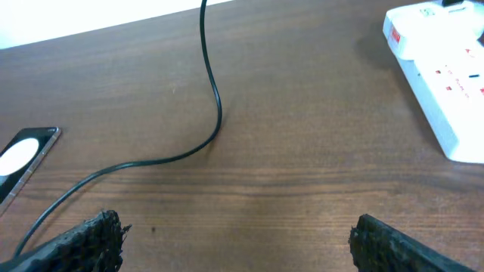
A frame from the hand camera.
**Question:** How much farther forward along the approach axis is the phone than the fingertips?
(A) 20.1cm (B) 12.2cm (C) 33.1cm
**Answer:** (A) 20.1cm

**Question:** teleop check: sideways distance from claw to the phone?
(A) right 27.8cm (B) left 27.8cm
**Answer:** (B) left 27.8cm

